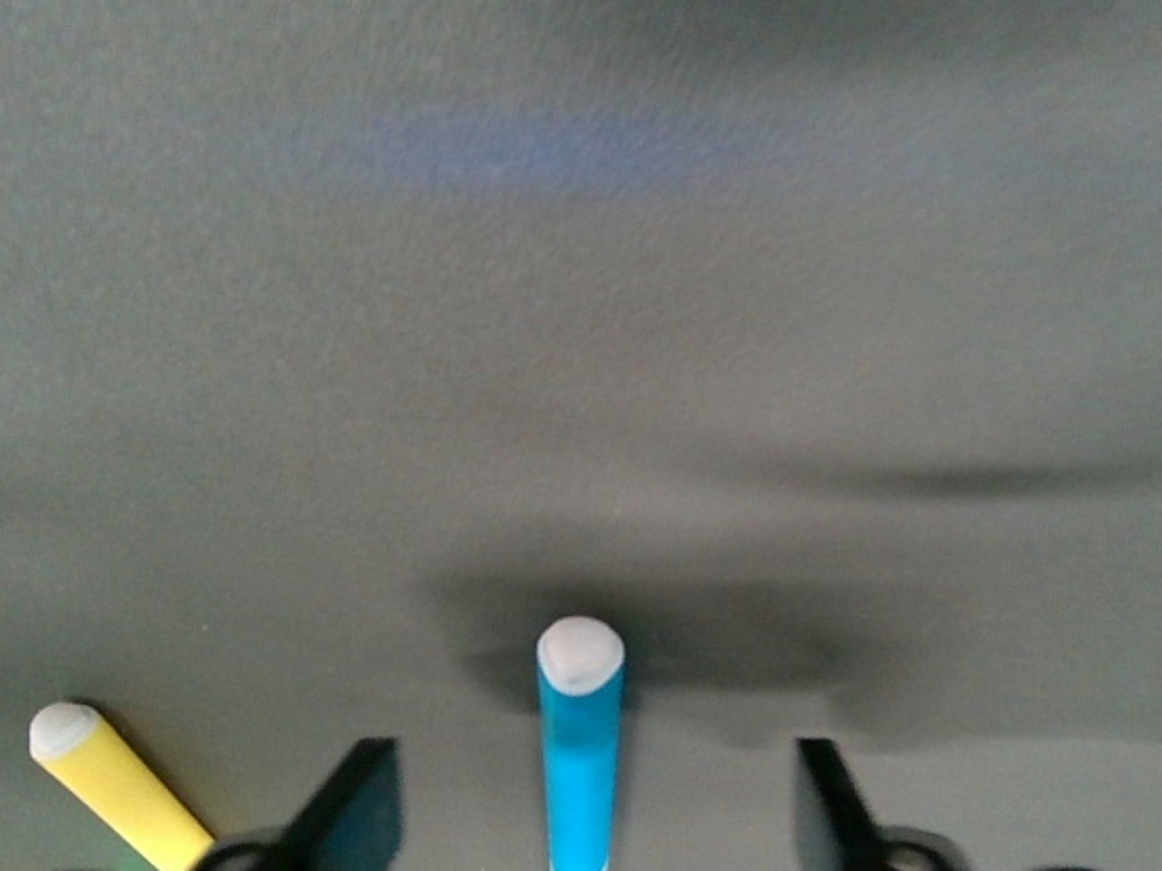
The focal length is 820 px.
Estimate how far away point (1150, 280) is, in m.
0.090
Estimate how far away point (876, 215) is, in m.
0.089
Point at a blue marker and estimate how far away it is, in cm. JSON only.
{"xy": [577, 651], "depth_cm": 14.0}
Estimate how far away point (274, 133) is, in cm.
9.3
